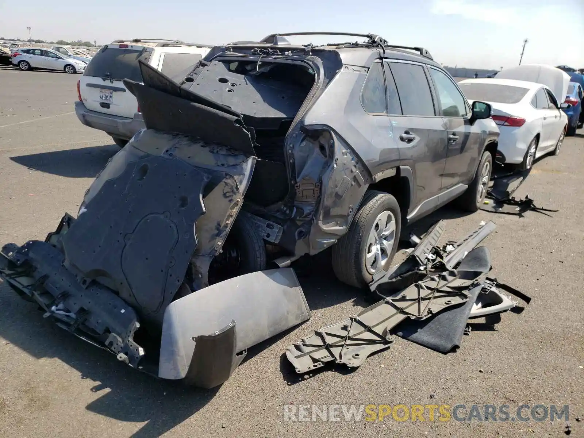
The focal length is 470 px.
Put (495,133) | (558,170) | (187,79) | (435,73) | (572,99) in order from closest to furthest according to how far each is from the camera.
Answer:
1. (187,79)
2. (435,73)
3. (495,133)
4. (558,170)
5. (572,99)

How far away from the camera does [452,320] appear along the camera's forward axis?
11.9ft

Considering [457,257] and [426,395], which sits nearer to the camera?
[426,395]

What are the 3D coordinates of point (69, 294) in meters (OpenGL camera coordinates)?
(-1.56, -0.53, -3.28)

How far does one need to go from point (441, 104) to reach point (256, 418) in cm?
400

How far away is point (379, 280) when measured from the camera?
13.9 feet

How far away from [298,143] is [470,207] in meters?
4.11

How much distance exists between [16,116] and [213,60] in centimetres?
1022

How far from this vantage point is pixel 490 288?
4.00 meters

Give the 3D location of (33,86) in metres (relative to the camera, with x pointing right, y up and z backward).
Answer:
(-10.96, 5.63, -19.78)

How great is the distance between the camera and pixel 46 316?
124 inches

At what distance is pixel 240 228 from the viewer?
3.68m

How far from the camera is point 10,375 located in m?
2.95

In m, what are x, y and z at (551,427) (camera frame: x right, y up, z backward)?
(1.55, -1.24, -2.79)

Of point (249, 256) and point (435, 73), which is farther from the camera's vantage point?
point (435, 73)

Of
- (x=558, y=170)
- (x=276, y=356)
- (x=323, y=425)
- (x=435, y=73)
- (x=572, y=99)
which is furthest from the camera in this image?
(x=572, y=99)

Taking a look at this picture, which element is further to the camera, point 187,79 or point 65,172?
point 65,172

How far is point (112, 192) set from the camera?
11.6 feet

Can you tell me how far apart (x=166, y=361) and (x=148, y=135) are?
192cm

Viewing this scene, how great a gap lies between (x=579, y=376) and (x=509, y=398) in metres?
0.65

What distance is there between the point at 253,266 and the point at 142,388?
116cm

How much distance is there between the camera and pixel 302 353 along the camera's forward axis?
10.7 feet

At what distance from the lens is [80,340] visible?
3.33 meters
